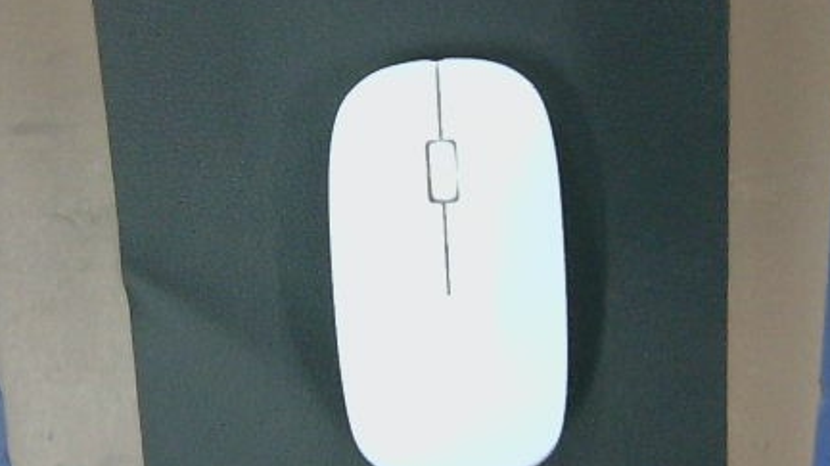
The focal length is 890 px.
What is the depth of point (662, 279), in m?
0.241
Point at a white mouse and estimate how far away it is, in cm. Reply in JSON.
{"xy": [447, 240], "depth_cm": 22.1}
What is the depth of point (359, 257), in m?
0.223
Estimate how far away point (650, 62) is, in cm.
23.2
